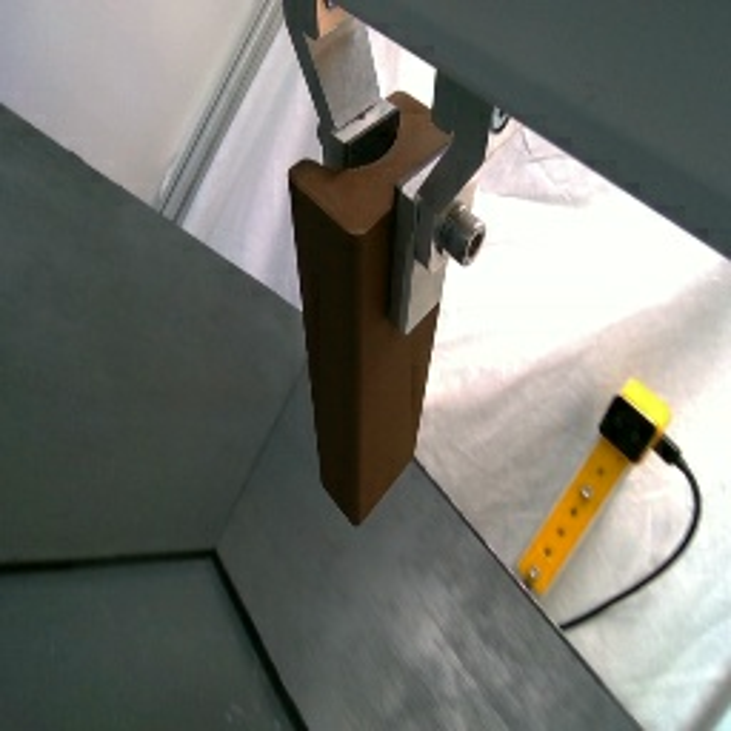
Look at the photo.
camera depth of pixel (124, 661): 27.4 centimeters
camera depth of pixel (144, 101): 78.2 centimeters
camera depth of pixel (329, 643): 35.6 centimeters
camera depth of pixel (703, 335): 44.1 centimeters
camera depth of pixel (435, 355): 56.1 centimeters
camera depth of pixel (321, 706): 33.1 centimeters
